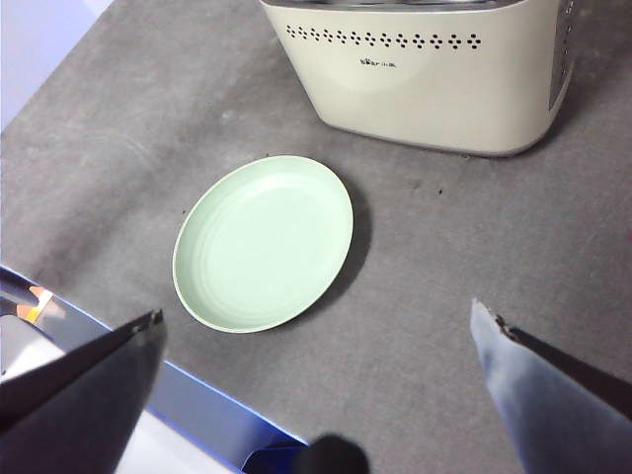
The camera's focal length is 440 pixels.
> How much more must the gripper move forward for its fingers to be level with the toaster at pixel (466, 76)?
about 24.0 centimeters
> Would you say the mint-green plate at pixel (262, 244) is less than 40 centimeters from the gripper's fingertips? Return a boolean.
true
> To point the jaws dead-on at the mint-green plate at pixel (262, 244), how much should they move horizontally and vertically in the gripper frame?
left 6.3 centimeters and down 10.4 centimeters
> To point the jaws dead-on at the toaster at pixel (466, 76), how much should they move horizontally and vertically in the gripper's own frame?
right 10.8 centimeters and up 6.2 centimeters
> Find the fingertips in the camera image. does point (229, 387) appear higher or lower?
lower
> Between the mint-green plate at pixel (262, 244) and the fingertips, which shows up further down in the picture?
the fingertips
